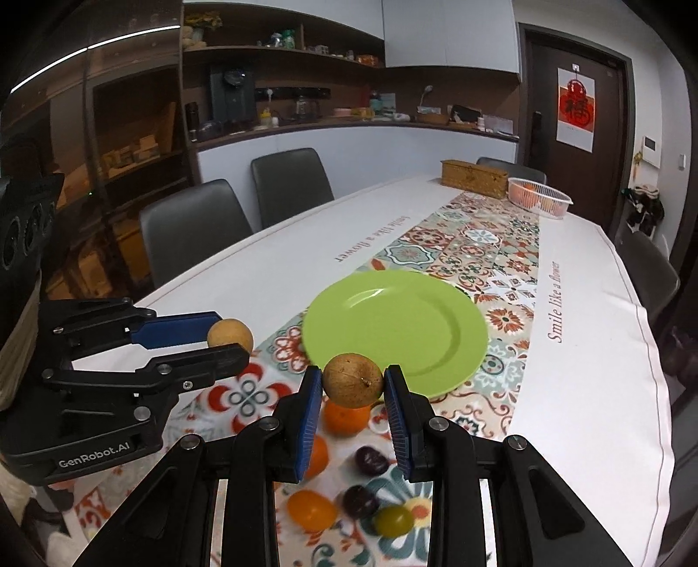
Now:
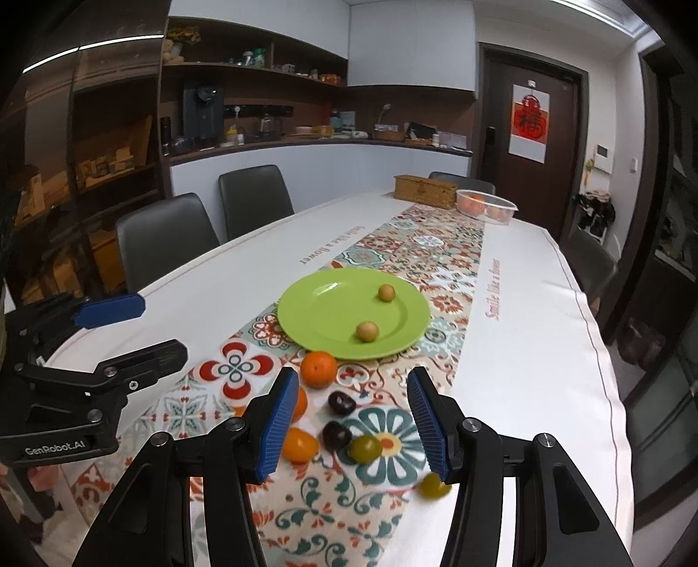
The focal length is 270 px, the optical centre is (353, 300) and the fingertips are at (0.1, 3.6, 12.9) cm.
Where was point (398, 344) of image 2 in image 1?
[450, 379]
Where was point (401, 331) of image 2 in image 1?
[453, 359]
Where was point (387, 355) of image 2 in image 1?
[436, 395]
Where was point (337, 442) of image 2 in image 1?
[362, 511]
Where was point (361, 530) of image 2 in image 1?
out of view
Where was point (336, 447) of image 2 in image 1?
[359, 515]
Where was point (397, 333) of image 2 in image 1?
[448, 361]
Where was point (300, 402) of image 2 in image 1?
[319, 459]
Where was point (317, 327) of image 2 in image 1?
[350, 349]
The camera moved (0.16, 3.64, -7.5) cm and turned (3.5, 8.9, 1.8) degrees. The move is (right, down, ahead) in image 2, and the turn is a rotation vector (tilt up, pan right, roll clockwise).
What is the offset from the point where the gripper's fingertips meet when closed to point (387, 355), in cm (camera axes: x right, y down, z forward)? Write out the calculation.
In image 1: (436, 395)
Lens distortion: small
Corrected for the turn = (436, 395) rotated by (-3.5, -8.9, -1.8) degrees = (396, 408)
Shift in y = 408 - 355 = 53 px
Pixels from centre = 408 - 300 = 108 px
Depth = (focal length * move down - pixels from centre * move ahead) / shift = (270 * 3.64 - 108 * (-7.5)) / 53 = (982.8 - (-810)) / 53 = 1792.8 / 53 = 33.8 cm
Right of the camera ~ 4.3 cm
Down from the camera ~ 7.1 cm
Offset = (right, down, depth) - fingertips = (4.3, 7.1, 33.8) - (0.1, 3.6, 12.9) = (4.2, 3.5, 20.9) cm
Would closing now pinch that exact spot? no
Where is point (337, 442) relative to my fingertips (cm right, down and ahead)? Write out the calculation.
In image 1: (362, 511)
Lens distortion: too large to triangulate
Depth by eye ~ 21.3 cm
Right of the camera ~ -1.3 cm
Down from the camera ~ 12.5 cm
Offset = (right, down, depth) - fingertips = (-1.3, 12.5, 21.3) - (0.1, 3.6, 12.9) = (-1.4, 8.9, 8.4) cm
Would closing now pinch that exact spot? no
